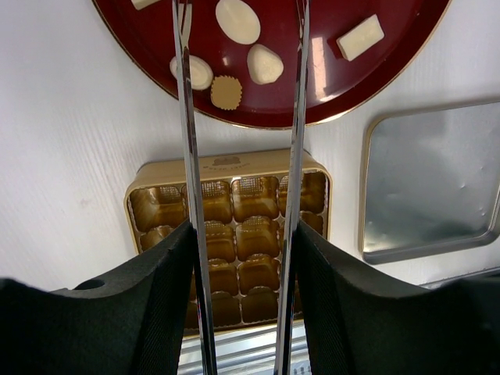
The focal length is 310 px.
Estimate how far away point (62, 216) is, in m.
0.311
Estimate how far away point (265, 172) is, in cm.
26.0
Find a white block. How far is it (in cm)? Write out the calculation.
Position in the image: (367, 34)
Opposite edges: (341, 52), (379, 25)
Apparent span = sqrt((379 - 341)^2 + (52 - 25)^2) = 47 px
Actual span: about 3.8 cm
Distance = focal length * actual span / apparent span = 310 * 3.8 / 47 = 25.1 cm
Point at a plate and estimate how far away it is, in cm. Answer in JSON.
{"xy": [341, 85], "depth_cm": 29.1}
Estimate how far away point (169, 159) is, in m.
0.302
